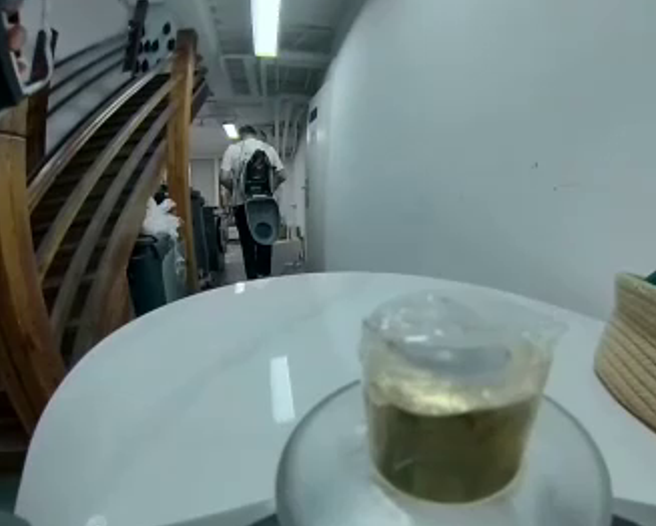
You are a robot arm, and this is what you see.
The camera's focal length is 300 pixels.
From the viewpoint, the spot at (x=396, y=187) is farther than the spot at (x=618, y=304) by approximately 1.05 meters.
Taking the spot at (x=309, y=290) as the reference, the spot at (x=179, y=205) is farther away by 2.16 meters.
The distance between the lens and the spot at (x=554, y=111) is 0.43 meters.
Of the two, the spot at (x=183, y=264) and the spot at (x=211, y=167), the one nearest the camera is the spot at (x=183, y=264).
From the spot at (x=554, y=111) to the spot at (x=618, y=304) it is 0.41 meters.
